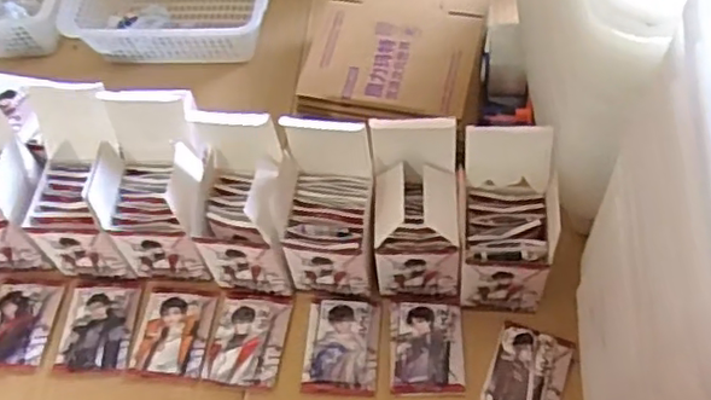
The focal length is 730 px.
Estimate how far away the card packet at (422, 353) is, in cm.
73.0
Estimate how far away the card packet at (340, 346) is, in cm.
73.3
